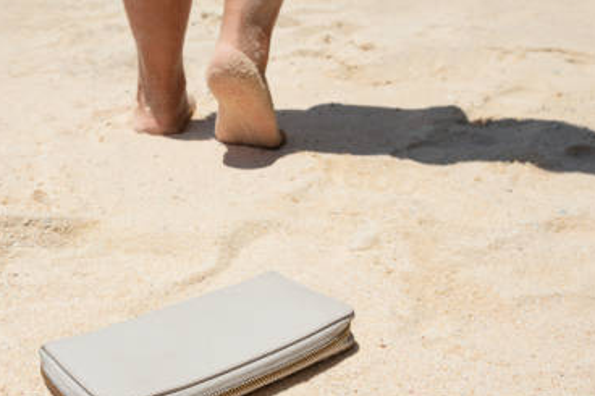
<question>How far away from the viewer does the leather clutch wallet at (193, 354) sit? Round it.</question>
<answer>Somewhere near 22 inches.</answer>
